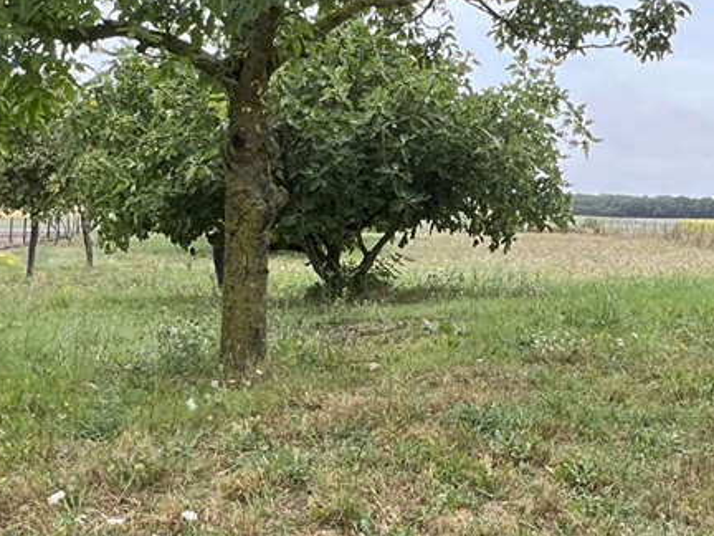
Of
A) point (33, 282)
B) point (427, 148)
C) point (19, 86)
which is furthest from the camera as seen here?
point (33, 282)

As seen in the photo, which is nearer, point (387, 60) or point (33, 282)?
point (387, 60)

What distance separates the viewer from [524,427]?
4.80 metres

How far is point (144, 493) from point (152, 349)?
3399mm

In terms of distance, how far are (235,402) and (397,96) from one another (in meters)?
5.98

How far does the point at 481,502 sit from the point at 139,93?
30.8 feet

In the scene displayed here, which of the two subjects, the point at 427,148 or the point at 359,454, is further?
the point at 427,148

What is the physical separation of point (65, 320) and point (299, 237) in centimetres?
284

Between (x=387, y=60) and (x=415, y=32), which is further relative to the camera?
(x=387, y=60)

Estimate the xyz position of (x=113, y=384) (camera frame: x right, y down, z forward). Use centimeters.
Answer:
(-151, 75, 606)

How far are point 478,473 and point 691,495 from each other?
3.08 feet

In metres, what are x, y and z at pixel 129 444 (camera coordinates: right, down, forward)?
(-1.07, 0.86, 4.62)

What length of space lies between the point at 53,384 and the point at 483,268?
1270cm

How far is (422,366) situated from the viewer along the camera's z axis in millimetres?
6488

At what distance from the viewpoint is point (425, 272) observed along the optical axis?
1680cm

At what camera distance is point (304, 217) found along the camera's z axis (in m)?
10.9

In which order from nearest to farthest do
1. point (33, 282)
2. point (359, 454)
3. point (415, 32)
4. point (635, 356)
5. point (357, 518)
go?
point (357, 518) → point (359, 454) → point (635, 356) → point (415, 32) → point (33, 282)

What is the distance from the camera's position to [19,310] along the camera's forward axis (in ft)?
36.1

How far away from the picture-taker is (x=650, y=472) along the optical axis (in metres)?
4.06

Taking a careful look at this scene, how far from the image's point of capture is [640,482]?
3957 mm

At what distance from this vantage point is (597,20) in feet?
22.5

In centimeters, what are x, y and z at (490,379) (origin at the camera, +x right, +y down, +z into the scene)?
(90, 75, 601)

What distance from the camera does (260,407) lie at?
5304mm
